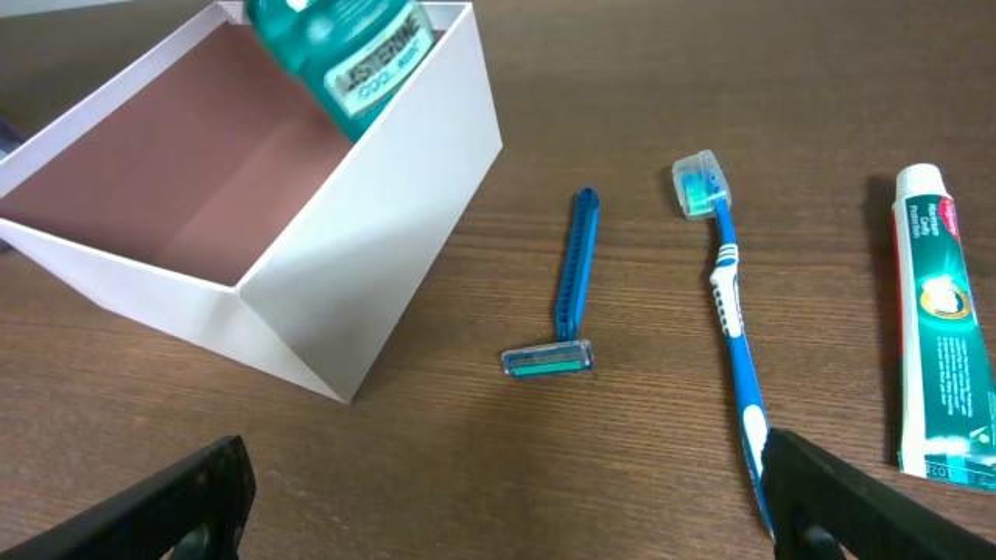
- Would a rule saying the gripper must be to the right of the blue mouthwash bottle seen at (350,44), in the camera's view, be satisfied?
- yes
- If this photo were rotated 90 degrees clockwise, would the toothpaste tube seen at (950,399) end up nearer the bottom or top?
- bottom
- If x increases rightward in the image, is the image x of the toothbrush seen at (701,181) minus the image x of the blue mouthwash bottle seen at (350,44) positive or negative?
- positive
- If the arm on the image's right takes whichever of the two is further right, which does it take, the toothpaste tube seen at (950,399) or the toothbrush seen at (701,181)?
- the toothpaste tube
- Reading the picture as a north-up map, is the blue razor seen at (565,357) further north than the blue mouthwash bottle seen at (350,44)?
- no
